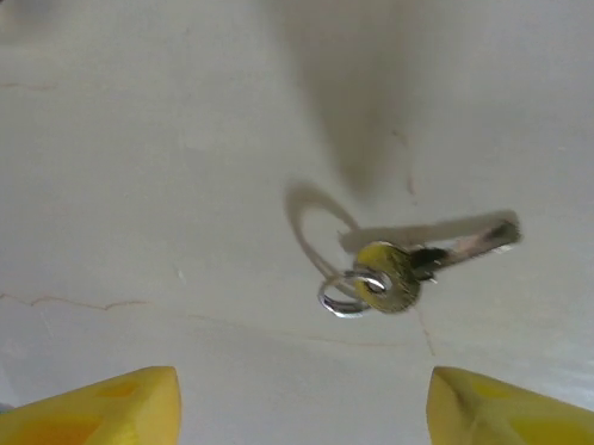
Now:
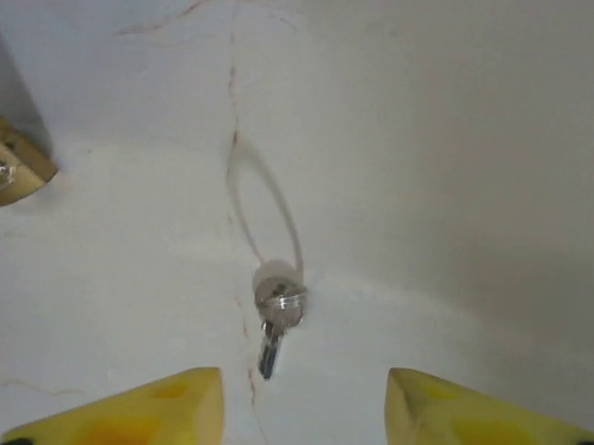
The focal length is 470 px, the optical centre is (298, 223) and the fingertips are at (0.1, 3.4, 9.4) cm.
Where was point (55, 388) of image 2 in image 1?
[101, 302]
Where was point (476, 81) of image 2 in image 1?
out of view
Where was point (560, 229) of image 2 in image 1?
out of view
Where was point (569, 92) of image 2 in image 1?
out of view
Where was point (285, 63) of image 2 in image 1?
out of view
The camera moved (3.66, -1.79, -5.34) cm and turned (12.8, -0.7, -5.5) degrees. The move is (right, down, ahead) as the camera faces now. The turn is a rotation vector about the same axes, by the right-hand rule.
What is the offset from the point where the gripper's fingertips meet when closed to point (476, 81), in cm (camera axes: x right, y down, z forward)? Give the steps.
Same point in image 1: out of view, so can't triangulate
Estimated depth ~ 9.9 cm
Right of the camera = (x - centre x) * depth / focal length = (476 - 298) * 9.9 / 470 = 3.7 cm
Down from the camera = (y - centre y) * depth / focal length = (81 - 223) * 9.9 / 470 = -3.0 cm
Offset = (right, down, depth) - fingertips = (3.7, -3.0, 9.9) - (0.1, 3.4, 9.4) = (3.6, -6.4, 0.5) cm
Between the fingers? no
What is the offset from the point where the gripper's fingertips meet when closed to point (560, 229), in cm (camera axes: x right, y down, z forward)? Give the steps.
Same point in image 1: out of view, so can't triangulate
Estimated depth ~ 10.1 cm
Right of the camera = (x - centre x) * depth / focal length = (560 - 298) * 10.1 / 470 = 5.6 cm
Down from the camera = (y - centre y) * depth / focal length = (229 - 223) * 10.1 / 470 = 0.1 cm
Offset = (right, down, depth) - fingertips = (5.6, 0.1, 10.1) - (0.1, 3.4, 9.4) = (5.5, -3.3, 0.7) cm
Between the fingers? no
